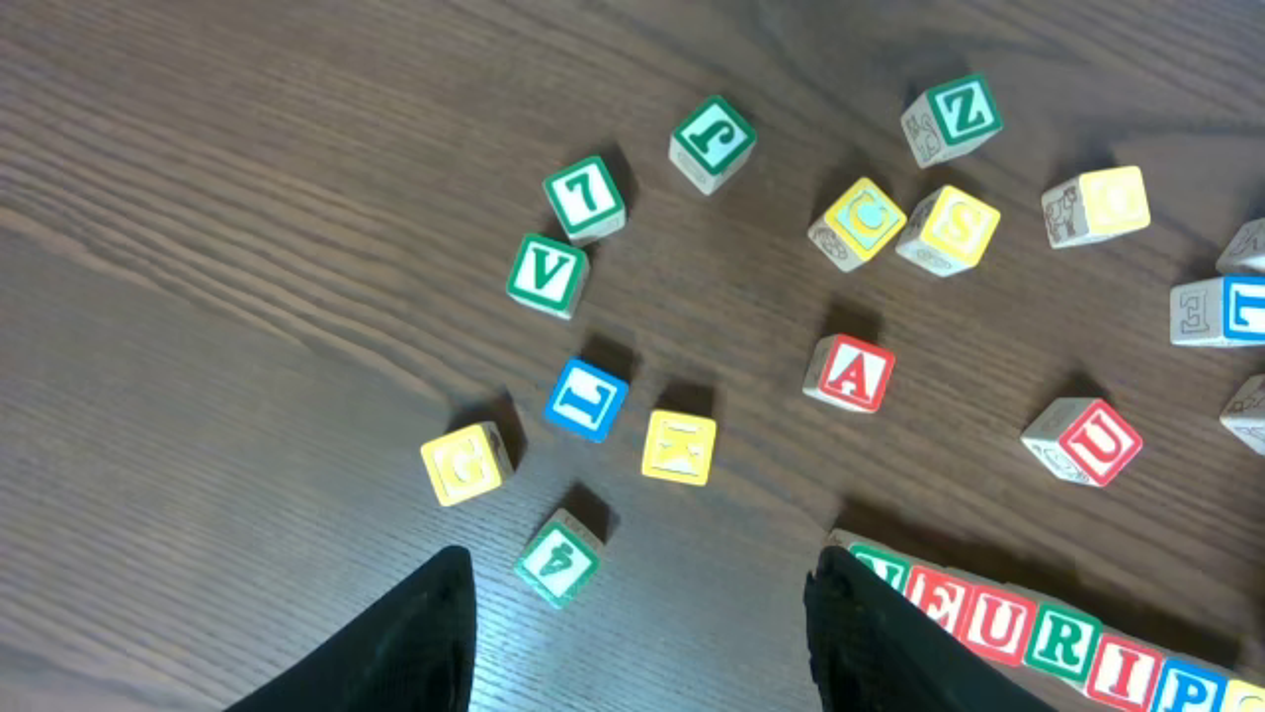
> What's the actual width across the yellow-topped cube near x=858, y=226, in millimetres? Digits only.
38
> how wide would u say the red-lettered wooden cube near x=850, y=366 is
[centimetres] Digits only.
3.6
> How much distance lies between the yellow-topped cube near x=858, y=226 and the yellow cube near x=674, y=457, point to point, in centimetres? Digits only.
13.7
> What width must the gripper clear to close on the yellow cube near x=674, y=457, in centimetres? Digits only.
3.0
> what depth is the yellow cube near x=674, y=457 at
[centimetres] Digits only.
29.3
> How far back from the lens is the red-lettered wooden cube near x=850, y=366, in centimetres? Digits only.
29.6
